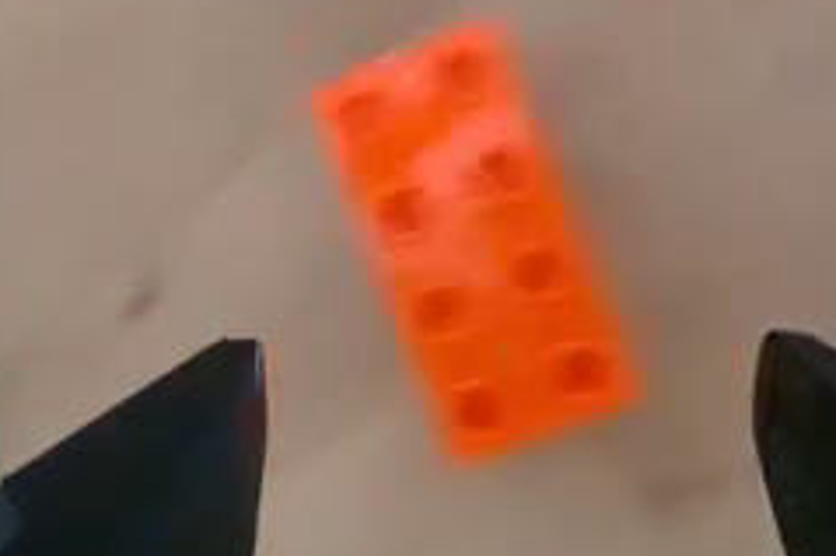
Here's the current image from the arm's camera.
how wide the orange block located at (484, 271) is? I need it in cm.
3.1 cm.
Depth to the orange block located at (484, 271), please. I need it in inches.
6.7 in.
